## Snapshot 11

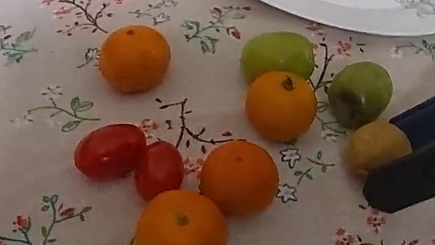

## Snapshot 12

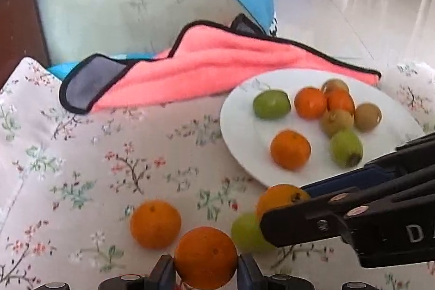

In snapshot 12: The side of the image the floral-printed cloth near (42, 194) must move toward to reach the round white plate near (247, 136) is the right.
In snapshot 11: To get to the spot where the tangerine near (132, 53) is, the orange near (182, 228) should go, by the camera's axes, 0.8 inches left, 2.9 inches up and 2.0 inches forward.
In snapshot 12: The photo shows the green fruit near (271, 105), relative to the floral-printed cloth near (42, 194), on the right.
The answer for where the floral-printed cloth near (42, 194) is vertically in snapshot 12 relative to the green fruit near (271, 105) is down.
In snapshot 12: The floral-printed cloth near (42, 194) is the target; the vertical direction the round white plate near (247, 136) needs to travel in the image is down.
